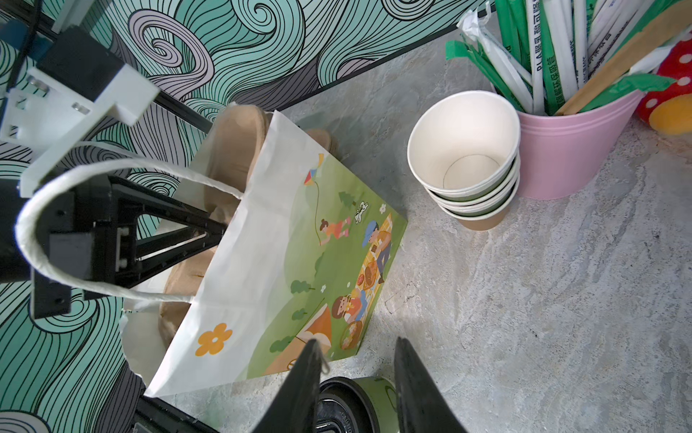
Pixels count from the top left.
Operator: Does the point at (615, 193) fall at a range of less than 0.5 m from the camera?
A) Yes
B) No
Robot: A
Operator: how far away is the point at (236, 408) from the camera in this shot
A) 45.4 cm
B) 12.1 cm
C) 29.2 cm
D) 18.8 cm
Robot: A
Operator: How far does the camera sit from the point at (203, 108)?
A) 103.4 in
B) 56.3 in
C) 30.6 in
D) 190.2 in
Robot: C
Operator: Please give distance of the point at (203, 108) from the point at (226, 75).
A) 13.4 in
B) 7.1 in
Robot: B
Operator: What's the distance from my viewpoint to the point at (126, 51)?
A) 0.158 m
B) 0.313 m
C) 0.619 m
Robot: C
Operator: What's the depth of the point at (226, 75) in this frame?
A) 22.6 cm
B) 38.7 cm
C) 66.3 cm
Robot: C
